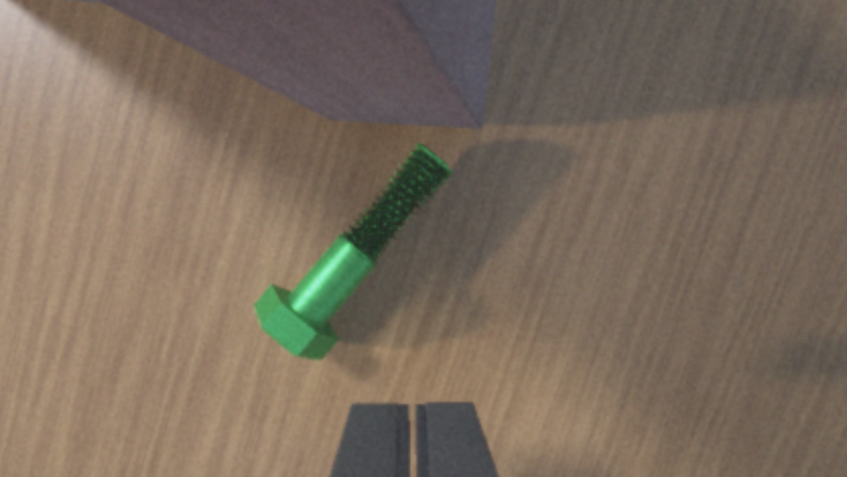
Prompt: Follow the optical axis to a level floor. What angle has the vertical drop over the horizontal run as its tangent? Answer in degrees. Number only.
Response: 87

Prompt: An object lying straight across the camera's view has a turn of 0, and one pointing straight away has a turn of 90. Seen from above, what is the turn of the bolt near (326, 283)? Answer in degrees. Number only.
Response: 49

